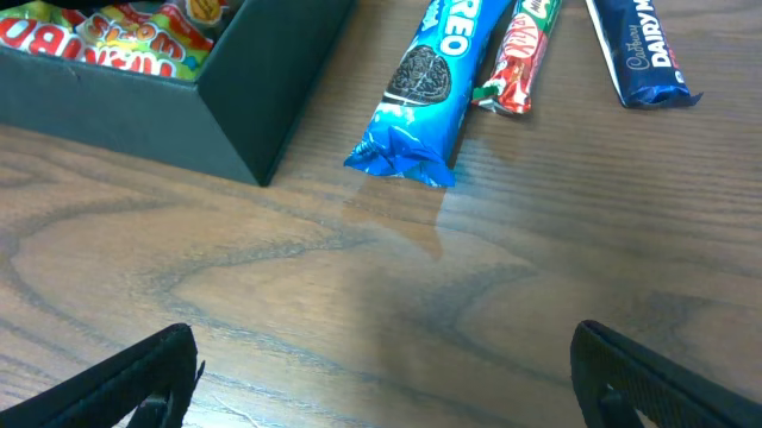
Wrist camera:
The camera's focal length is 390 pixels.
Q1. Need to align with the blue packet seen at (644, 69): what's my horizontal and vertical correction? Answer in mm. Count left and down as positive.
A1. -148, -55

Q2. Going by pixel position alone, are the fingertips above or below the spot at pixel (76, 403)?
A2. above

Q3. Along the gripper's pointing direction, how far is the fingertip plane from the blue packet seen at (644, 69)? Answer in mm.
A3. 156

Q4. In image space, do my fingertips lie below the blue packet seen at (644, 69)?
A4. yes

